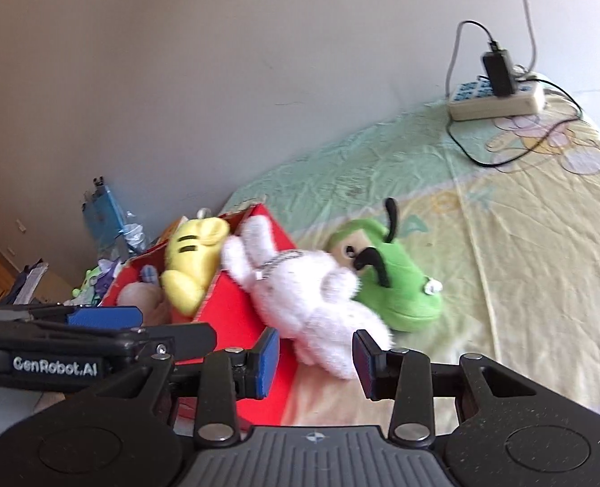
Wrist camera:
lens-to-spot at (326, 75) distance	59.1 cm
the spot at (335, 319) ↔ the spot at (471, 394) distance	18.0 cm
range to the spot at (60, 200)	105.0 cm
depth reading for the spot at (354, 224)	30.4 cm
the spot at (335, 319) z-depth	24.3 cm
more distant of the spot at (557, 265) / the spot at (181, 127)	The spot at (181, 127)
